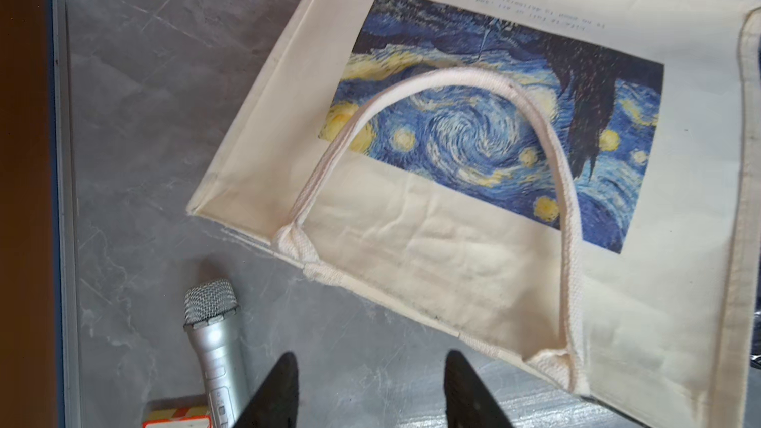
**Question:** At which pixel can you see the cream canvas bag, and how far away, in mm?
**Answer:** <475, 247>, 231 mm

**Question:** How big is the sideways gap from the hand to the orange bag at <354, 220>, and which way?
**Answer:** I don't see any orange bag in this image.

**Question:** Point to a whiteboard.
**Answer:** The camera can't see the whiteboard from here.

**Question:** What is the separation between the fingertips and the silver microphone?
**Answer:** 262 mm

